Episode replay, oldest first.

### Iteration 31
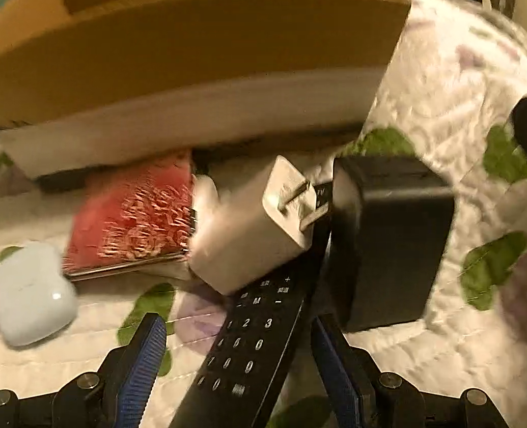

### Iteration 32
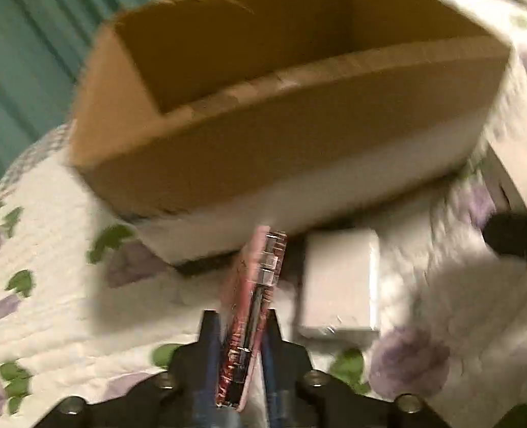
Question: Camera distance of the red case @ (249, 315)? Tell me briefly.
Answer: Depth: 100 mm.

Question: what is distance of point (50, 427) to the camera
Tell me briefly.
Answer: I'd say 47 mm.

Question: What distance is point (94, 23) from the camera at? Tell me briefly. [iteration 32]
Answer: It's 1535 mm away.

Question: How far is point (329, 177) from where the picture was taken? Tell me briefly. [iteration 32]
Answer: 137 mm, roughly.

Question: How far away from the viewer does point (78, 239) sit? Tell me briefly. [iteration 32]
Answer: Depth: 226 mm.

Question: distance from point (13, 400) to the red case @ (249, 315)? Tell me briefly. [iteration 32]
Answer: Around 183 mm, point to point.

